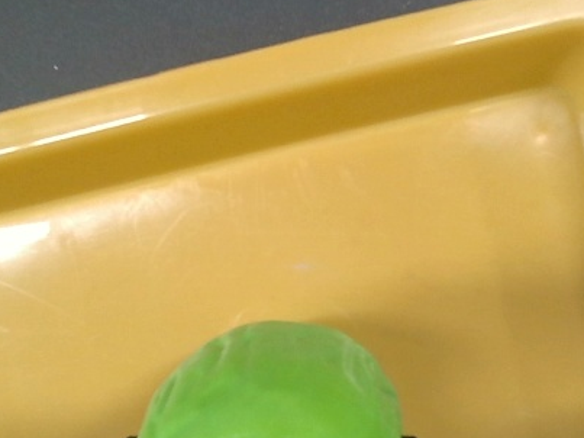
the spot at (216, 174) depth value (inches) = 7.5
lens-to-spot at (306, 264) distance (inches) = 7.5
the spot at (102, 351) z-depth (inches) = 7.4
estimated depth of the spot at (161, 51) (inches) = 7.7
